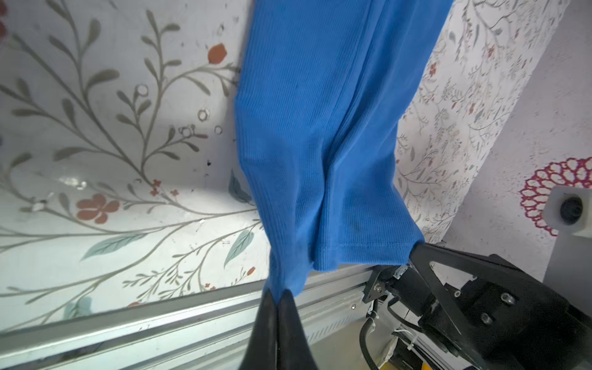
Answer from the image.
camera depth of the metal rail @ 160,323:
15.1 centimeters
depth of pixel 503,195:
52.5 centimeters
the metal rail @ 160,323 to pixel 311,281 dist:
15.8 centimeters
